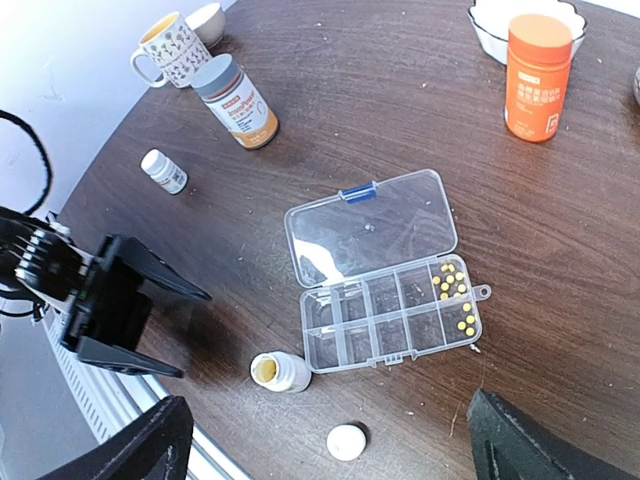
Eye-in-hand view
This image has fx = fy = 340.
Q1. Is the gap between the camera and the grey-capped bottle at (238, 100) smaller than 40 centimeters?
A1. yes

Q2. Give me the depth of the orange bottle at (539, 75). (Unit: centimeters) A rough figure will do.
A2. 20 centimeters

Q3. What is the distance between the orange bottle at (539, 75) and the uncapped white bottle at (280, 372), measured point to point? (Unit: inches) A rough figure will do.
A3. 11 inches

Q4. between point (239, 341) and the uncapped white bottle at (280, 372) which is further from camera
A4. point (239, 341)

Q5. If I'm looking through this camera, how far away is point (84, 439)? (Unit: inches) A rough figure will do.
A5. 12 inches

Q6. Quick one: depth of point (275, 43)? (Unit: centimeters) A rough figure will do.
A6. 49 centimeters

